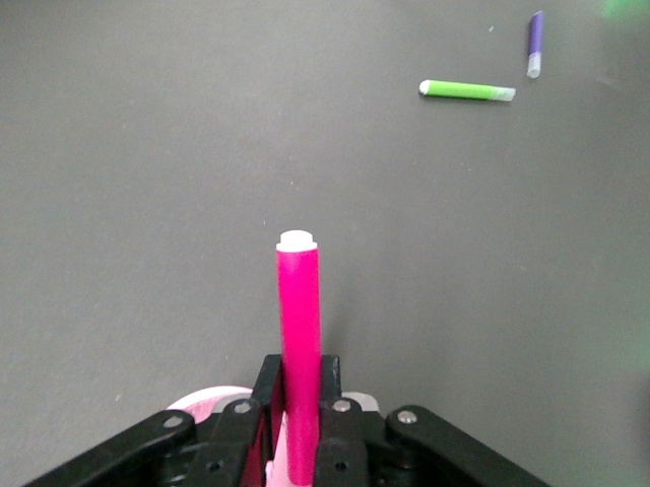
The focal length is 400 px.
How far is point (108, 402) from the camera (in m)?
0.27
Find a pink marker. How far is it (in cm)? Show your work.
Pixel: (300, 345)
Opposite edges: (282, 358), (320, 358)
Size in the image = 320 − 282 = 38 px
Physical size ≈ 1.4 cm
Depth = focal length × physical size / size in the image = 400 × 1.4 / 38 = 14.7 cm
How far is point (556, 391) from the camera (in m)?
0.36
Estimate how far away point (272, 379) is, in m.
0.14
